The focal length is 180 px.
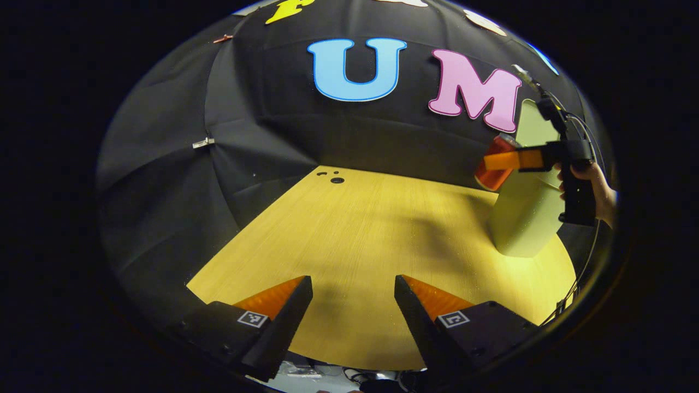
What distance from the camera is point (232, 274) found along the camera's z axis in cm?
26.9

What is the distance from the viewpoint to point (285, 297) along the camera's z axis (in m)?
0.105

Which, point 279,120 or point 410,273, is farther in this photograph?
point 279,120

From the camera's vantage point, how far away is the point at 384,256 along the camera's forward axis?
356mm

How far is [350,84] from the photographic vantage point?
1.523 feet

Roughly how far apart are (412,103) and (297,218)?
55.1 cm

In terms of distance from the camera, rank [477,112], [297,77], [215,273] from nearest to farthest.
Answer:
[215,273], [477,112], [297,77]

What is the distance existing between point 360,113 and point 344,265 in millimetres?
541

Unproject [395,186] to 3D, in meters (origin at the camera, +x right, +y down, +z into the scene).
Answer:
(0.174, -0.070, 0.658)

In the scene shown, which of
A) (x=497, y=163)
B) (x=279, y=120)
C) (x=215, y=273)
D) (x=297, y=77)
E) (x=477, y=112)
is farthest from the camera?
(x=279, y=120)

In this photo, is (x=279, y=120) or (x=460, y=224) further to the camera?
(x=279, y=120)

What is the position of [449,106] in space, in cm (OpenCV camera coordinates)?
(33.3, -36.4, 43.2)

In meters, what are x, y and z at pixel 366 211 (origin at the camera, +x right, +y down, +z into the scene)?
(0.048, 0.030, 0.502)

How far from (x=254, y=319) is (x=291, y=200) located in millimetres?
507

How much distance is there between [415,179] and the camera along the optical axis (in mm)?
724

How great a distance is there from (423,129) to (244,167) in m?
0.742

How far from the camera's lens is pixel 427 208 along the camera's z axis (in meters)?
0.523

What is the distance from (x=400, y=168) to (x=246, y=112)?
70.8 cm

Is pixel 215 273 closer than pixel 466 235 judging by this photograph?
Yes

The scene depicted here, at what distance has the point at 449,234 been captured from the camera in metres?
0.411

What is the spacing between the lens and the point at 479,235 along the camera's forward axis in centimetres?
39.8

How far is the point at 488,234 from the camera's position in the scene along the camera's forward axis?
39.8cm

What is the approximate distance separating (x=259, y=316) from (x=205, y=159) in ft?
2.391
